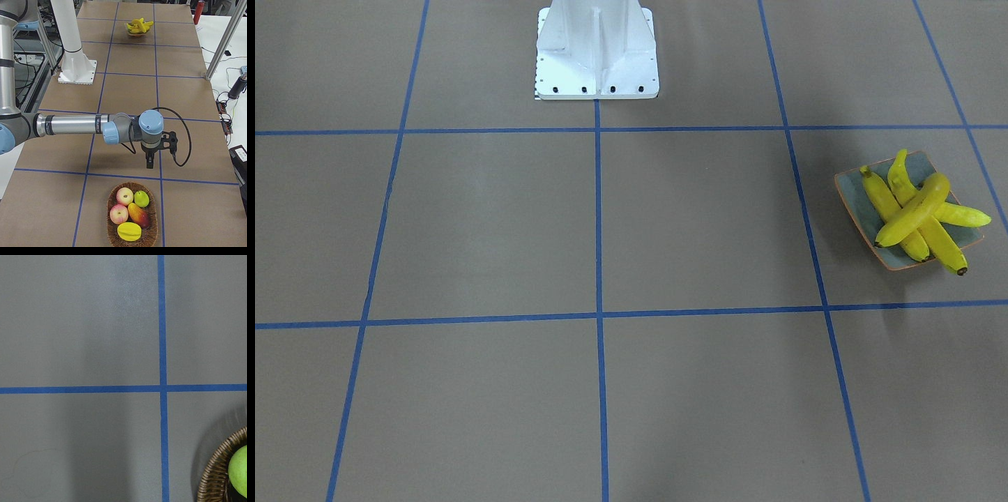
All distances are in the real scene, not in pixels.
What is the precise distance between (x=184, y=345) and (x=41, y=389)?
0.230 m

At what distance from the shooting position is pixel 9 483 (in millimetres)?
360

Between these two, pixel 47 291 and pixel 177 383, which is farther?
pixel 47 291

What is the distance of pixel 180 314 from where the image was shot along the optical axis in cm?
36.0

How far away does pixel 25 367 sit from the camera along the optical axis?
1.222ft

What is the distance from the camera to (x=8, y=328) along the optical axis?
0.379m

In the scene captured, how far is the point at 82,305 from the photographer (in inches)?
14.69

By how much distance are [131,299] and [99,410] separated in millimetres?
178

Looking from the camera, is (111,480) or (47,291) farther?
(47,291)

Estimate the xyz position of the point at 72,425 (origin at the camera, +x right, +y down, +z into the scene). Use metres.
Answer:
(-0.078, 0.071, 0.360)

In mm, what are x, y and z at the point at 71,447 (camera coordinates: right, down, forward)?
(-78, 105, 358)

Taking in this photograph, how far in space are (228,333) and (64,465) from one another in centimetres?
31.3

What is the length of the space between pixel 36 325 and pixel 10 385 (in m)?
0.104

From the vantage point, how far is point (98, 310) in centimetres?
37.0

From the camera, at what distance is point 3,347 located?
378mm

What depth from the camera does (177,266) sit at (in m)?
0.366

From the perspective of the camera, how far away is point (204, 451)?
0.343m

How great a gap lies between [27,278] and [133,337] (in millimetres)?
201

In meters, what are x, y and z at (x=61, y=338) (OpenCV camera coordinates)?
(-0.098, -0.062, 0.371)

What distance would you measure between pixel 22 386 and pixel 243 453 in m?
0.325
